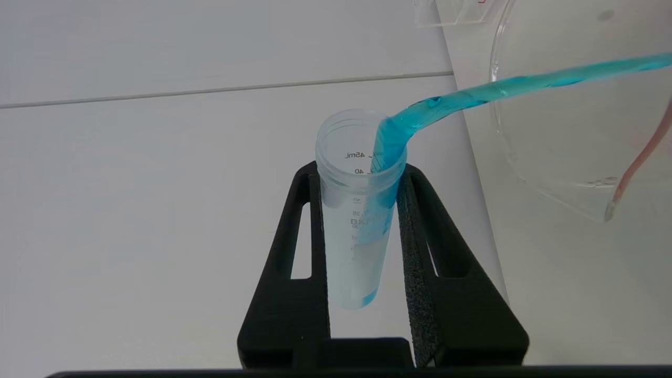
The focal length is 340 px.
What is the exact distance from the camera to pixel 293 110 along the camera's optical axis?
0.402 m

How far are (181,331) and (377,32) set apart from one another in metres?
0.412

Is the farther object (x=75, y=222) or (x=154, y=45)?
(x=154, y=45)

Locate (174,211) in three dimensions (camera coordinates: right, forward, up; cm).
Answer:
(-17.1, 36.4, -2.7)

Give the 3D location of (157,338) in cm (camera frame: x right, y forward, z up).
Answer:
(-17.1, 32.7, -14.8)

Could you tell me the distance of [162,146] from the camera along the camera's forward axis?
384 millimetres

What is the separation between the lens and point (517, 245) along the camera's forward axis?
1.094 feet

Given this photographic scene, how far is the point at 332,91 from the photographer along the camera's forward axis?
41.1 centimetres

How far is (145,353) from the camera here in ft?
1.060

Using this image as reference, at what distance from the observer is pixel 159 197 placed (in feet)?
1.207

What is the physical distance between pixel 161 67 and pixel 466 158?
1.255 feet

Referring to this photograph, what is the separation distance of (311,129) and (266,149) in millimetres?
56

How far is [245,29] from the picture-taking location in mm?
429

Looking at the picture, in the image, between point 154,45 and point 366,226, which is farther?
point 154,45

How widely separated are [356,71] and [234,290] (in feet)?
0.948

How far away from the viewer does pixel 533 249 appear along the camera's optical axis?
1.032 ft

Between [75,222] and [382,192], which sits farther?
[75,222]

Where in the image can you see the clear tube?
(357, 210)
